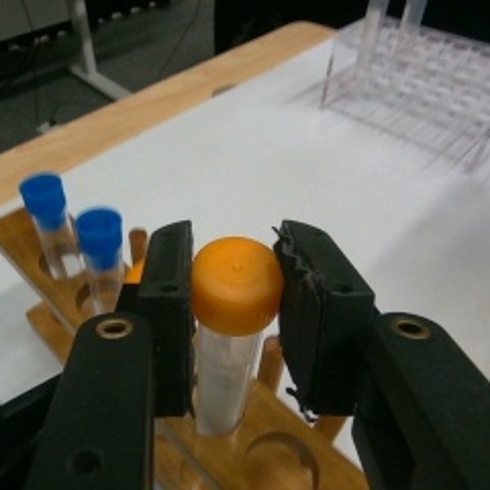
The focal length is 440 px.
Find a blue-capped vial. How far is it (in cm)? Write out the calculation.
Position in the image: (41, 190)
Edges: (36, 174), (71, 277)
Size in pixels = √((71 - 36)² + (277 - 174)²) = 109 px
True size ≈ 4.5 cm
Depth = focal length · true size / size in pixels = 440 · 4.5 / 109 = 18.2 cm
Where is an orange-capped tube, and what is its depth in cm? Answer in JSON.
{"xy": [237, 282], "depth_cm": 8.5}
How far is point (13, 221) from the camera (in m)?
0.209
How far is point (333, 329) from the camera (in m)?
0.074
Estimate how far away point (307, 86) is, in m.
0.481
